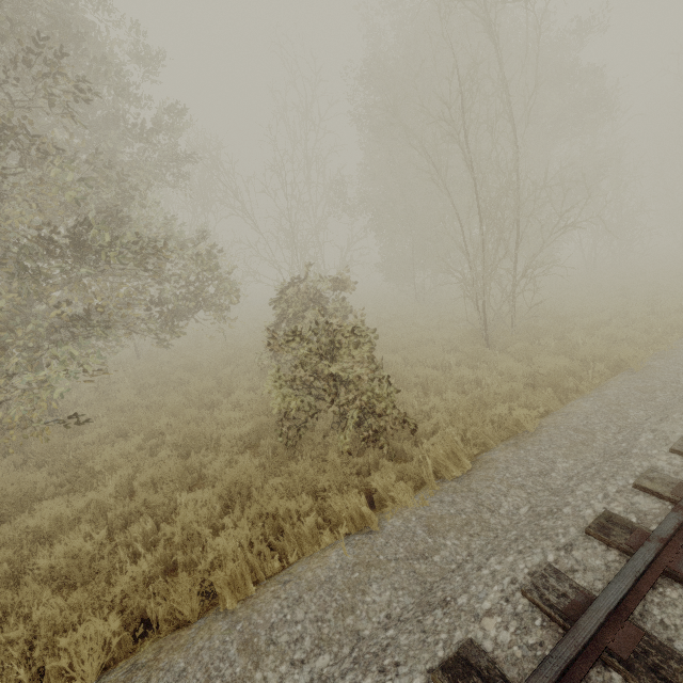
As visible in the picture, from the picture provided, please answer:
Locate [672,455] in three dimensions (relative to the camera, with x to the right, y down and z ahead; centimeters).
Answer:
(397, 136, 409)

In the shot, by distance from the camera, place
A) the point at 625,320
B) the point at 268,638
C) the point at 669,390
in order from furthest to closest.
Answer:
the point at 625,320
the point at 669,390
the point at 268,638

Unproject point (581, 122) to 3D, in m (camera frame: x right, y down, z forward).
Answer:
(11.93, -10.92, 17.00)

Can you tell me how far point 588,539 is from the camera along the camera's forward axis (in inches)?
124

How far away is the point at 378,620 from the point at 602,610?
5.38 feet

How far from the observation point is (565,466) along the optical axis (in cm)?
437

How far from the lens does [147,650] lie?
10.2 feet

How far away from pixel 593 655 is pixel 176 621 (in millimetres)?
3575

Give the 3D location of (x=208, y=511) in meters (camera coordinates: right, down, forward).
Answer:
(-1.82, 2.33, 4.68)

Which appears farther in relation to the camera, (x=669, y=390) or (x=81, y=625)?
(x=669, y=390)

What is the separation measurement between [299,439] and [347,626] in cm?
329

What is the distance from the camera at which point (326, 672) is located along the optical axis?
8.29 feet

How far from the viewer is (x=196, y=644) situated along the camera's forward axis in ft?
9.57

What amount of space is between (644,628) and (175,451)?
727cm

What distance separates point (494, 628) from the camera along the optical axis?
8.36ft

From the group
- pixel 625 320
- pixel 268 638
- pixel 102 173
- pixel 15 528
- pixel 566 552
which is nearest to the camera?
pixel 268 638

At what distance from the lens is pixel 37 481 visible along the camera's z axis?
20.3 feet

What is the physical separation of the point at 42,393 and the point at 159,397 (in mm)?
4651

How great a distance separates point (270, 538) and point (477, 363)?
6.79 metres

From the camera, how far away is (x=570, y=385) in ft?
23.7

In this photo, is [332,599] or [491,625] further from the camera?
[332,599]

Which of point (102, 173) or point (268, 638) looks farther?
point (102, 173)
